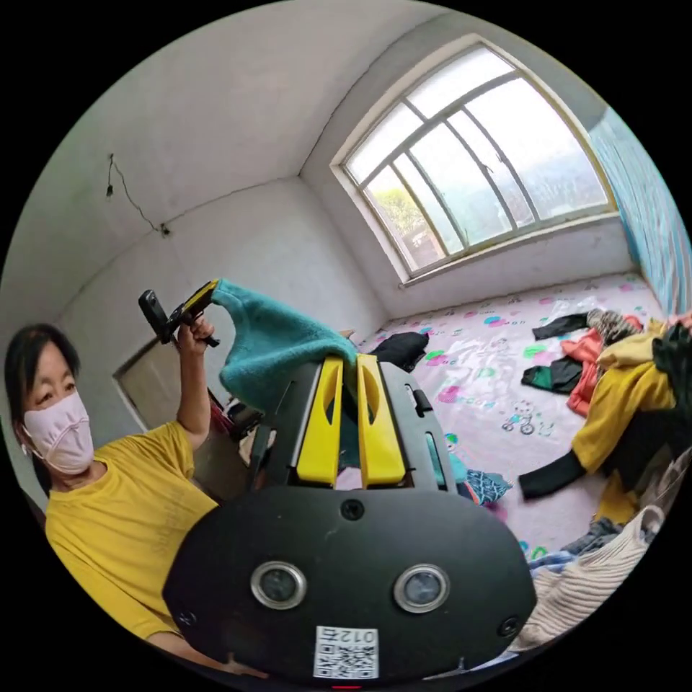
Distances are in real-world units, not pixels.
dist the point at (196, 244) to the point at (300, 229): 1.36 m
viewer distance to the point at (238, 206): 1.98 m
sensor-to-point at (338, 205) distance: 2.32 m
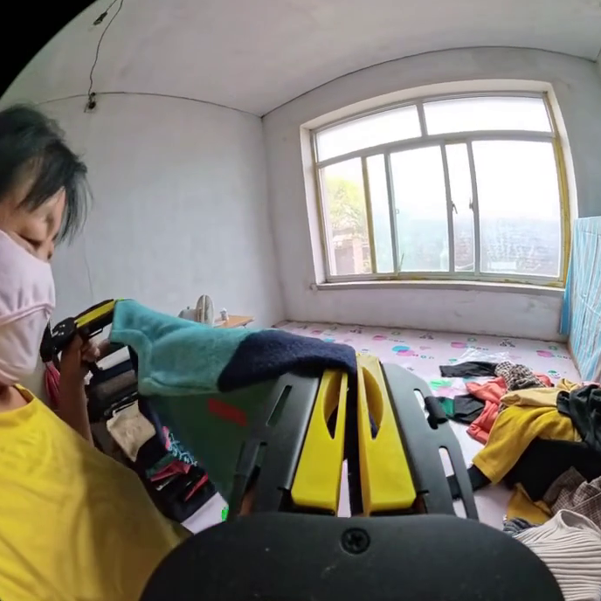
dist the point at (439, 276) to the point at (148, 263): 2.69 m
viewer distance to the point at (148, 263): 1.95 m
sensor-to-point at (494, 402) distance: 0.81 m
